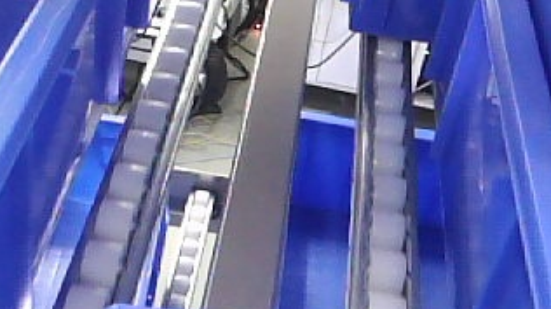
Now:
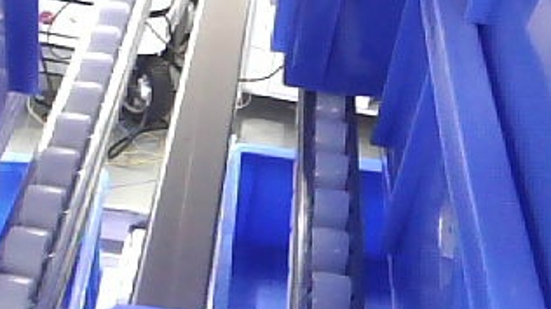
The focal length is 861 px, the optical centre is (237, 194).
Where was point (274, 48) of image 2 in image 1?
[343, 0]
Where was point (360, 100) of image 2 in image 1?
[415, 46]
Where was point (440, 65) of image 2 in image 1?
out of view
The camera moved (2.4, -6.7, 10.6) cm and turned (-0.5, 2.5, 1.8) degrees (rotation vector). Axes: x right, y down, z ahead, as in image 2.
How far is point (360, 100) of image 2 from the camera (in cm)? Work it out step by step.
In image 1: (415, 46)
Lens distortion: small
Corrected for the turn = (415, 46) rotated by (0.5, -2.5, -1.8) degrees = (372, 35)
Parallax in y = 35 - 100 = -65 px
Pixels from centre = 35 - 194 = -159 px
Depth = (focal length × move down - pixels from centre × move ahead) / parallax = (861 × (-6.7) - (-159) × 10.6) / (-65) = (-5768.7 - (-1685.4)) / (-65) = -4083.3 / (-65) = 62.8 cm
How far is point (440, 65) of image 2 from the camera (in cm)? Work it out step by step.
In image 1: out of view, so can't triangulate
Depth ≈ 37.6 cm
